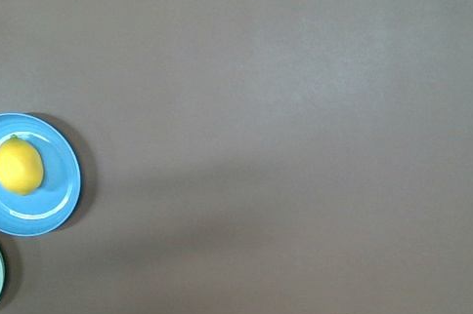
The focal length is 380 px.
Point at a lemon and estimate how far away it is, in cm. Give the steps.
Location: (20, 172)
Edge pixels: (0, 184), (35, 149)
Apparent size = √((35 − 0)² + (184 − 149)²) = 49 px
Real size ≈ 6.9 cm
Distance = focal length × real size / apparent size = 380 × 6.9 / 49 = 53.5 cm
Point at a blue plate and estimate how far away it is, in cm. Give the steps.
Location: (34, 214)
Edge pixels: (19, 113), (19, 235)
Apparent size = 235 − 113 = 122 px
Real size ≈ 19.6 cm
Distance = focal length × real size / apparent size = 380 × 19.6 / 122 = 61.0 cm
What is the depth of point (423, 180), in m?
0.588
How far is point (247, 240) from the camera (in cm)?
61.8
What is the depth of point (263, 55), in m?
0.563
